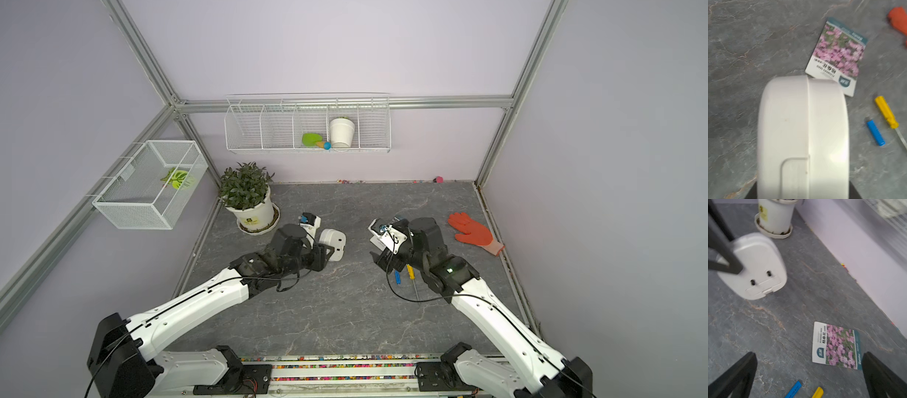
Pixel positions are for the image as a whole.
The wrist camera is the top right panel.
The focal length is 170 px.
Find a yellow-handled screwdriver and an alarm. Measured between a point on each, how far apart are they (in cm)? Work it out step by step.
Yellow-handled screwdriver: at (887, 111), depth ≈ 35.3 cm
Alarm: at (803, 143), depth ≈ 6.3 cm
Offset across the image ≈ 18.2 cm
Depth offset = 35.3 − 6.3 = 29.0 cm
Distance = √(offset across the image² + depth offset²) = √(18.2² + 29.0²) = 34.2 cm
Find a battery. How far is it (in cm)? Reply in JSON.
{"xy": [875, 133], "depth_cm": 33.1}
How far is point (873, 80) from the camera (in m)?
0.395
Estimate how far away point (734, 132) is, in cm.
26.6
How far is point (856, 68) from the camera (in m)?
0.385
